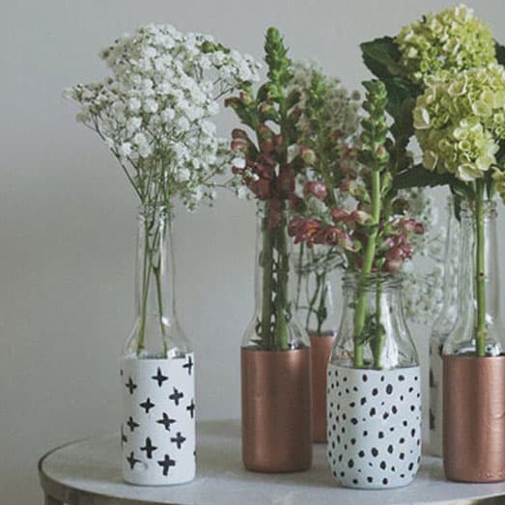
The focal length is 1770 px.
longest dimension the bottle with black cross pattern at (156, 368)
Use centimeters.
23.0
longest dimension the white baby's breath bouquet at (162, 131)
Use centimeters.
26.7
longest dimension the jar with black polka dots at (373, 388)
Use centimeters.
17.4
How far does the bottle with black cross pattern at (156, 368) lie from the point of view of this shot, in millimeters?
1457
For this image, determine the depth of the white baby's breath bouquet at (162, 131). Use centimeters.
144.0
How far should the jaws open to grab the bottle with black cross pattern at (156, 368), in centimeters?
6.1
